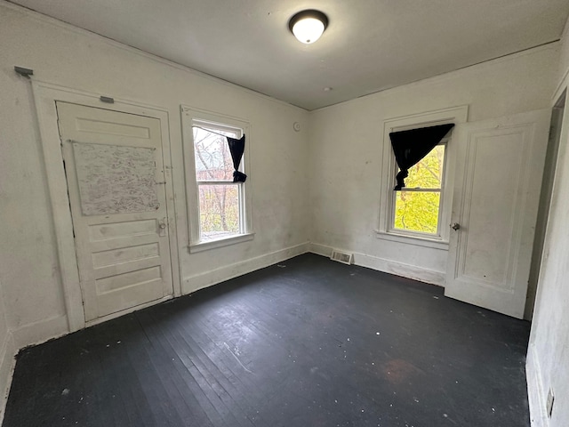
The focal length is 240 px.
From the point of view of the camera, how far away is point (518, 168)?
2357mm

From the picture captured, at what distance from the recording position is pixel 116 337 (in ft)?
6.98

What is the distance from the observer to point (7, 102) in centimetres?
184

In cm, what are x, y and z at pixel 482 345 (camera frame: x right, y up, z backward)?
(168, -112, -201)

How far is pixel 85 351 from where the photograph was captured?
1952 mm

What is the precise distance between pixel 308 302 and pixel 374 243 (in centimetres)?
163

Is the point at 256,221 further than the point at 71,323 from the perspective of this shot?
Yes

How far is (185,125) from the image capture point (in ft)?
9.20

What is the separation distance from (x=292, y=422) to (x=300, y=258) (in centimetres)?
297

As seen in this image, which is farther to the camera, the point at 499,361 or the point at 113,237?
the point at 113,237

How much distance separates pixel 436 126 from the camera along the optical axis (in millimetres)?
3002

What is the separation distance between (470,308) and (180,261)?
3.36 metres

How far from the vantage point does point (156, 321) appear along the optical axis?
237 centimetres

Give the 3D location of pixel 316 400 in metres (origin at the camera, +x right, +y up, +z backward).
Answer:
(0.20, -1.20, -1.51)

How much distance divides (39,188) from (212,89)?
6.75 ft

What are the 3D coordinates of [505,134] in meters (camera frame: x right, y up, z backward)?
(2.24, 0.80, -2.40)

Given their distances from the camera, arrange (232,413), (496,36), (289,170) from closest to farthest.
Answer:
1. (232,413)
2. (496,36)
3. (289,170)

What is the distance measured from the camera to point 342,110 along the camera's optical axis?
394 cm

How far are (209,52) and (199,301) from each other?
2725 millimetres

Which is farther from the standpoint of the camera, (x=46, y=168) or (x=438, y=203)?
(x=438, y=203)

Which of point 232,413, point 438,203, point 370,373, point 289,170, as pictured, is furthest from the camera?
point 289,170

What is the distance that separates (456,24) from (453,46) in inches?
16.2

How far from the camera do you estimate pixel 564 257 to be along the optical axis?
51.9 inches
